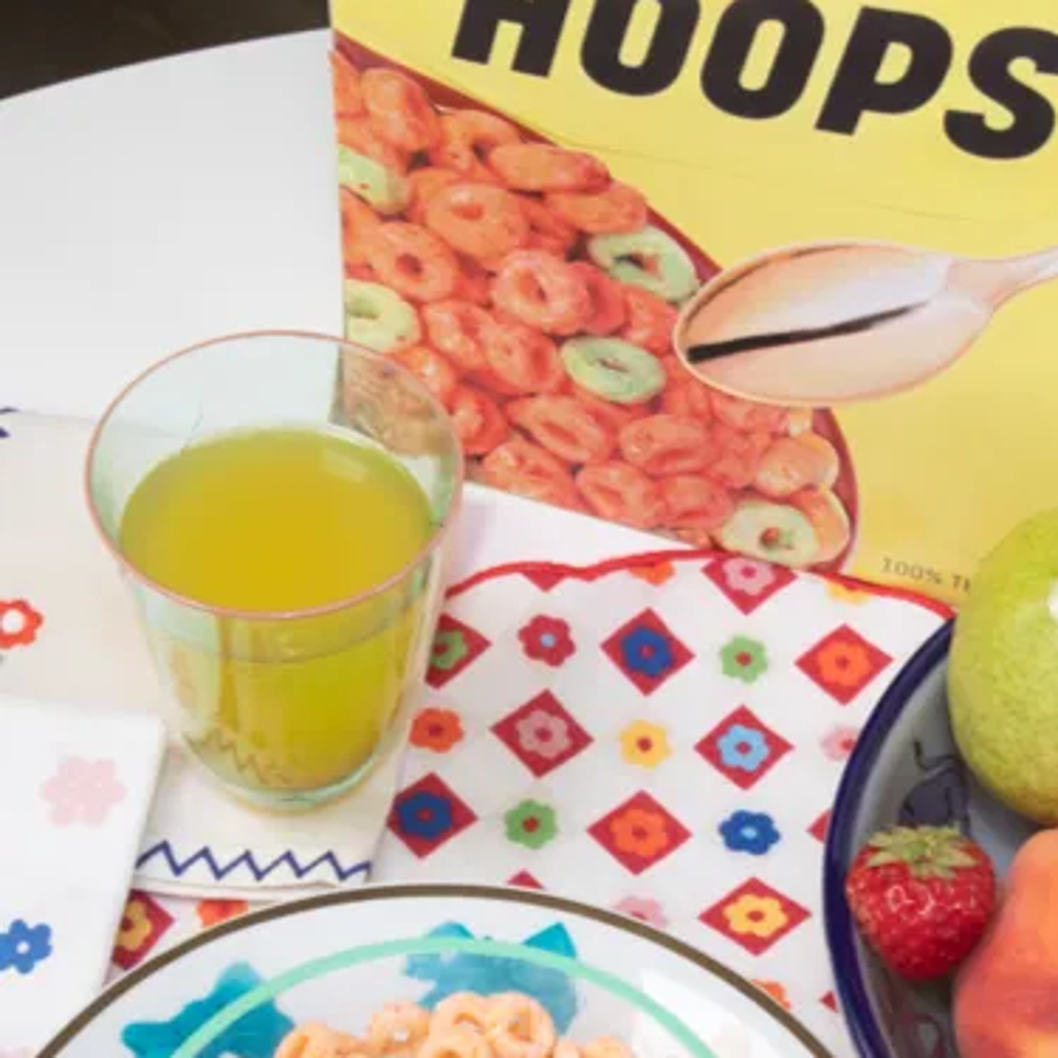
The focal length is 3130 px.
Q1. Roughly how far is the spot at x=210, y=859 from the strawberry seen at x=921, y=898 in the actual scene in metres? Number only.
A1. 0.170

Q2. camera to the glass of orange juice seen at x=280, y=548 distance pls
(in metres) Number only.
A2. 0.731

Q3. Camera distance of the spot at x=210, y=859 in metres? Number only.
A3. 0.720

Q4. Find the depth of the strawberry seen at x=921, y=898. (in metres) Number only.
A4. 0.661

Q5. What's the distance to the spot at x=277, y=788 from the camera position in metres? Number only.
A5. 0.729

Q6. depth from camera for the spot at x=57, y=678
(in metres) Number only.
A6. 0.750

